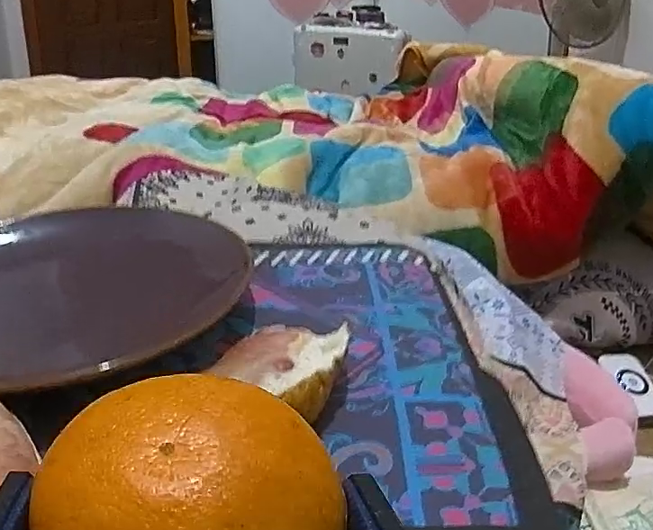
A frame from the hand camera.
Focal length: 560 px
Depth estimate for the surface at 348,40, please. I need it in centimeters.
169.5 cm
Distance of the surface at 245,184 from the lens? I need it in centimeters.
48.0 cm
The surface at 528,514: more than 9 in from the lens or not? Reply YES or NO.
NO
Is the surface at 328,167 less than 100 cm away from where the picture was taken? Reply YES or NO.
YES
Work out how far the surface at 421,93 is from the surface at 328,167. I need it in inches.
22.3 in
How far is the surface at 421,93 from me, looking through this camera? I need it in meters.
1.097 m
